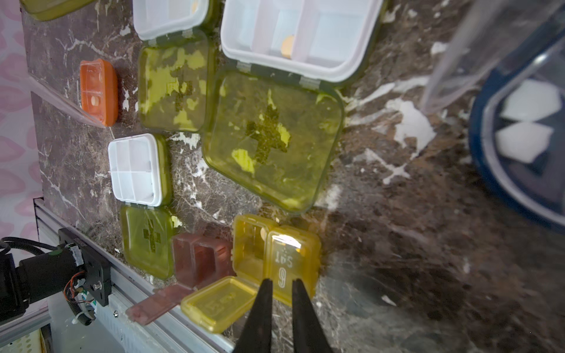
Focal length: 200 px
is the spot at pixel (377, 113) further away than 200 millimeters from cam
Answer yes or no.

No

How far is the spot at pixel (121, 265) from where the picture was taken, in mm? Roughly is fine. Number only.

283

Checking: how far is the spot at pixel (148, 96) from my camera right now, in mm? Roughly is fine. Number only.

201

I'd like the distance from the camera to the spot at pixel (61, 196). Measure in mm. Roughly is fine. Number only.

390

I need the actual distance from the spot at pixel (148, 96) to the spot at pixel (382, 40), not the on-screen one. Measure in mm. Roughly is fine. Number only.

212

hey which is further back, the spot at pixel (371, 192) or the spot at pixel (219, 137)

spot at pixel (219, 137)

